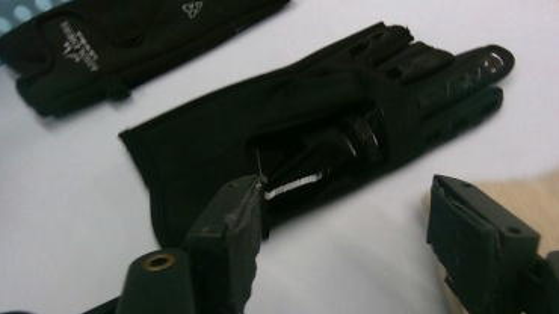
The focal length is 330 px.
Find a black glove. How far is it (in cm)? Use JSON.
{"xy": [325, 123], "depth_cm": 16.9}
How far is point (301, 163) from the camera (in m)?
0.161
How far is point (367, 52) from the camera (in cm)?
19.7
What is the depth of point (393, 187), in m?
0.169
